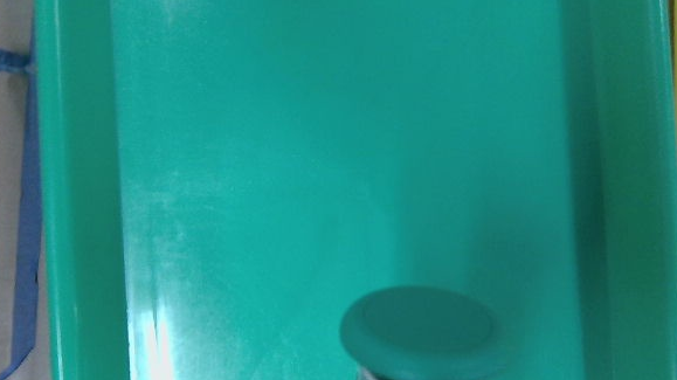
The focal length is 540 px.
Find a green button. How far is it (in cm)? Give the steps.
Location: (422, 337)
Endpoints: (342, 337), (497, 337)
Apparent size = 497 - 342 = 155 px
Physical size ≈ 3.9 cm
Depth = focal length * physical size / apparent size = 540 * 3.9 / 155 = 13.6 cm
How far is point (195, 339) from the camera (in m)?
0.234
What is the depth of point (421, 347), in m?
0.128
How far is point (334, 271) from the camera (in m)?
0.237
